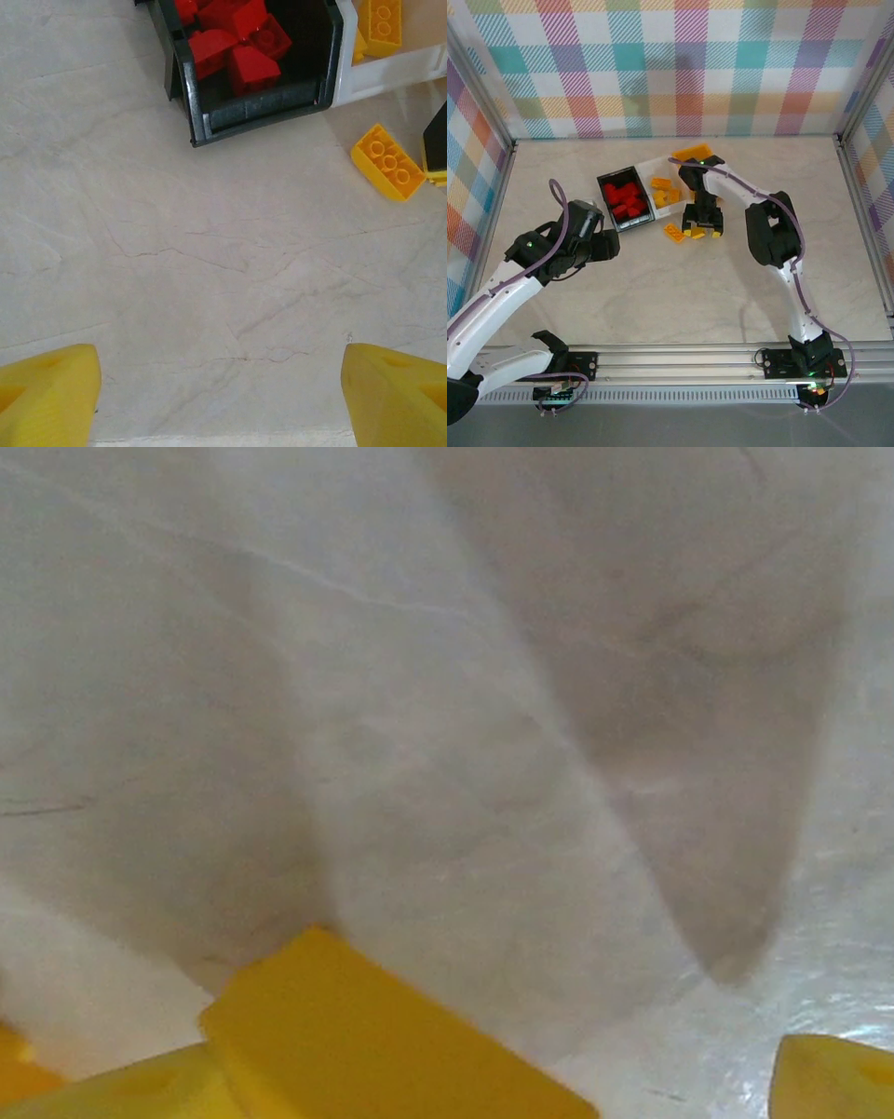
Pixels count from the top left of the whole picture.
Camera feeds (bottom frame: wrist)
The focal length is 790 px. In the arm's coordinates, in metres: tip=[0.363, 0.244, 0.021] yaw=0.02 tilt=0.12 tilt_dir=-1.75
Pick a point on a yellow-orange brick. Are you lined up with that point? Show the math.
Yellow-orange brick: at (400, 1089)
Where the gripper would land: (514, 1041)
Error right in the picture ≈ -0.010 m
Error up in the picture ≈ 0.016 m, ignoring height (the point only appears below the landing spot because of the viewpoint)
Picture right, in the arm's axes = (cos(yaw), sin(yaw)) = (cos(0.02), sin(0.02)) = (1.000, 0.020)
Picture up, in the arm's axes = (-sin(yaw), cos(yaw)) = (-0.020, 1.000)
Move = error right × picture right + error up × picture up = -0.010 × (1.000, 0.020) + 0.016 × (-0.020, 1.000) = (-0.010, 0.016) m
New position = tip + move = (0.363, 0.244) + (-0.010, 0.016) = (0.353, 0.260) m
Length of the move = √((-0.010)² + 0.016²) = 0.019 m
Lined up (within 0.02 m)? 0.019 < 0.02, so yes
